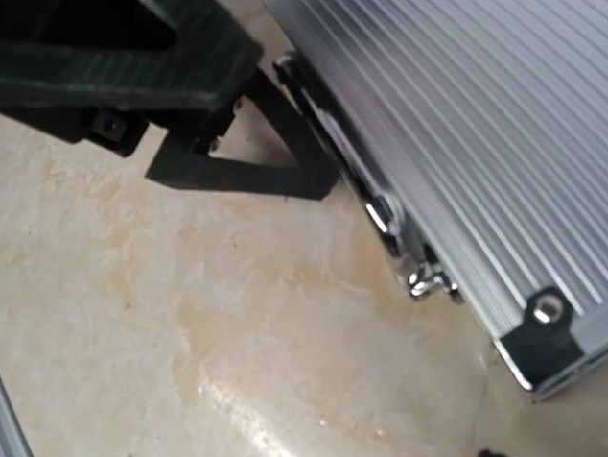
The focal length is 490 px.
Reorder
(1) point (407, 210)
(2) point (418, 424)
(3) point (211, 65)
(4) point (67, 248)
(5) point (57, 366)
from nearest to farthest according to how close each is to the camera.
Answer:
(3) point (211, 65) → (1) point (407, 210) → (2) point (418, 424) → (5) point (57, 366) → (4) point (67, 248)

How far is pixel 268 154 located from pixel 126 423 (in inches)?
5.92

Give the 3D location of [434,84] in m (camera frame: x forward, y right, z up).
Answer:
(0.140, 0.039, 0.043)

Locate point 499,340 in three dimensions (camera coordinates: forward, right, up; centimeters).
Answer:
(11.2, 4.7, -2.7)

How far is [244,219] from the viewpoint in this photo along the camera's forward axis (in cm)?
23.3

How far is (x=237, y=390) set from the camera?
0.661 feet

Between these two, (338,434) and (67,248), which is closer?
(338,434)

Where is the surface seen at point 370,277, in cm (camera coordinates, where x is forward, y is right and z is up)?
(19.3, 2.6, -2.0)

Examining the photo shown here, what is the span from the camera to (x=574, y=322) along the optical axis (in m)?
0.10

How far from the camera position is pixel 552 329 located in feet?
0.34

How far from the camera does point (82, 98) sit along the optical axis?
9.4 cm

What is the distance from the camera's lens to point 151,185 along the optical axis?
0.896 ft

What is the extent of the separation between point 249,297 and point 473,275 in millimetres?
118

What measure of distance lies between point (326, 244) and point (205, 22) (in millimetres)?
130

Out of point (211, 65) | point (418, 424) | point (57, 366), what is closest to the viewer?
point (211, 65)

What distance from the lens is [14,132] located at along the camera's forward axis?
1.271ft

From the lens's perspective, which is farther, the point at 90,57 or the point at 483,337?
the point at 483,337

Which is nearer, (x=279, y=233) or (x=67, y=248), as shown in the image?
(x=279, y=233)

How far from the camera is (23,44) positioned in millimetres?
91

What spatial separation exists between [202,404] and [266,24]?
8.42 inches

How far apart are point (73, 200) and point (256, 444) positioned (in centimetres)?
20.7

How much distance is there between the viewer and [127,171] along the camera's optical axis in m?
0.29

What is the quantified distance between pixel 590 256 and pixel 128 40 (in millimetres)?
155
